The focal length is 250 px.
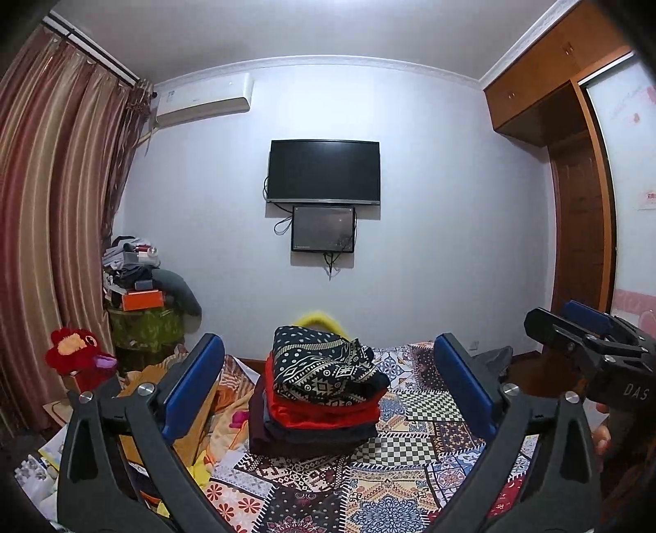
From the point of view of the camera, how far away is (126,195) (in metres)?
1.490

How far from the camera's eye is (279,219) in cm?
154.7

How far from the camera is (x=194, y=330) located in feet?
5.205

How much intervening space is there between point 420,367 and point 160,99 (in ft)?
8.153

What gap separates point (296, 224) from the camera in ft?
4.884

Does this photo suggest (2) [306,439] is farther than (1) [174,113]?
No

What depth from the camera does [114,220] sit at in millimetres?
1403

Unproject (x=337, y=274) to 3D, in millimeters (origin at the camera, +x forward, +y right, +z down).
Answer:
(1582, 53, 51)

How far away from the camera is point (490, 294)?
64.09 inches

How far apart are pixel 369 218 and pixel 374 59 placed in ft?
4.350

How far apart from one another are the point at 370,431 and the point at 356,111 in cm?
176.4

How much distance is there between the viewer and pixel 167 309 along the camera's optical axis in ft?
4.382

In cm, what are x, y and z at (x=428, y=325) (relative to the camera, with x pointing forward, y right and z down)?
(163.0, 69.2, 41.3)

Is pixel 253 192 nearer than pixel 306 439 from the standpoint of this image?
No

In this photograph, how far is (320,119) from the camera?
1501 mm

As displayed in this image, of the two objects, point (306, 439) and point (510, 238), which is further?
point (510, 238)

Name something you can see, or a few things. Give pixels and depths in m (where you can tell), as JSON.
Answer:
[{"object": "cluttered green stand", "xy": [144, 324], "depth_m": 1.145}, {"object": "red plush toy", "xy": [78, 361]}, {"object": "curtains", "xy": [53, 230]}, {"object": "patterned bedspread", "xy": [410, 463], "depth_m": 0.385}, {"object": "black-and-white patterned garment", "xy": [324, 365], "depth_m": 0.403}, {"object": "wardrobe", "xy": [574, 172]}]

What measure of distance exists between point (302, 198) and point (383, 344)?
42.75 inches
